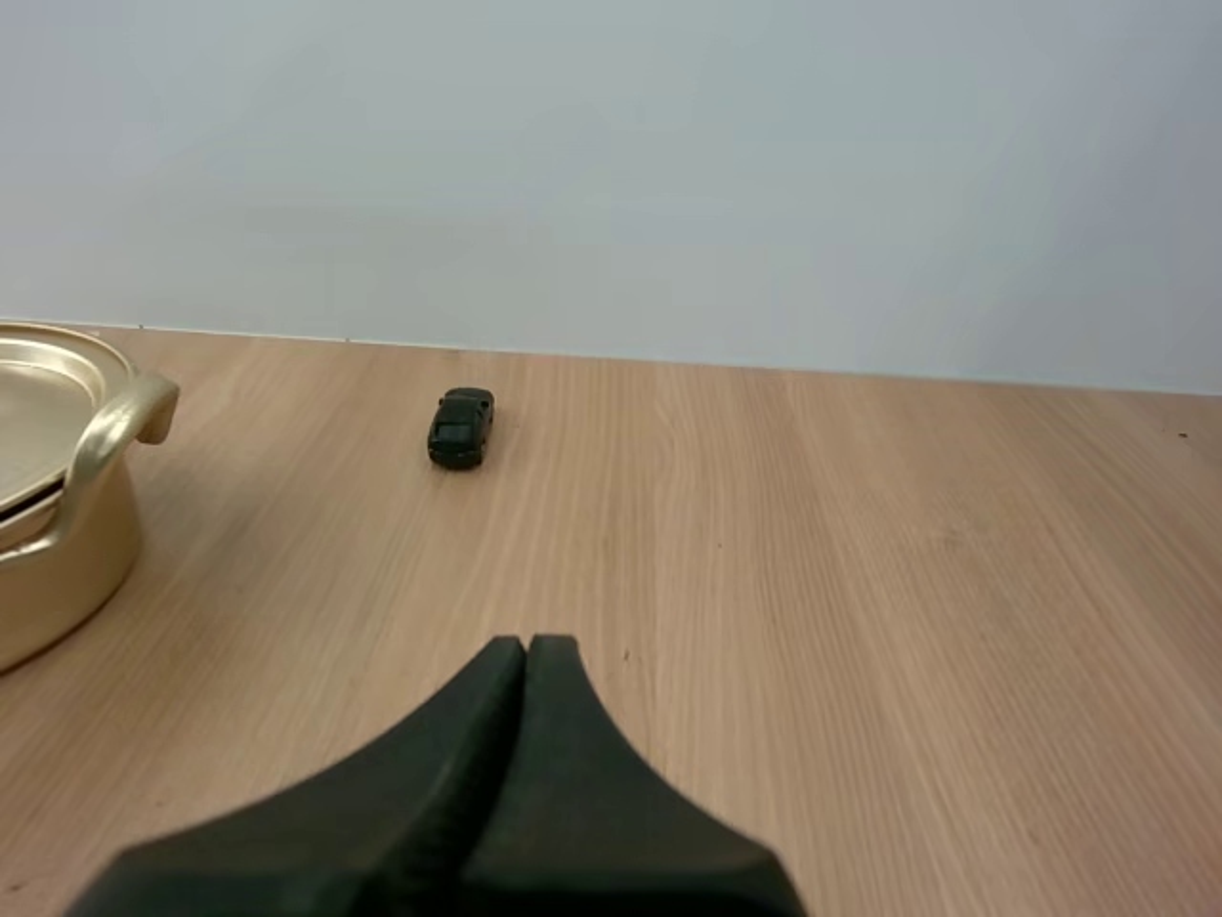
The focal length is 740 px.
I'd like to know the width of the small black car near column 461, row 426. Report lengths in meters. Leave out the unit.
0.030
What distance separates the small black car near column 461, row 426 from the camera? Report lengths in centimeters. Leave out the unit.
37.6
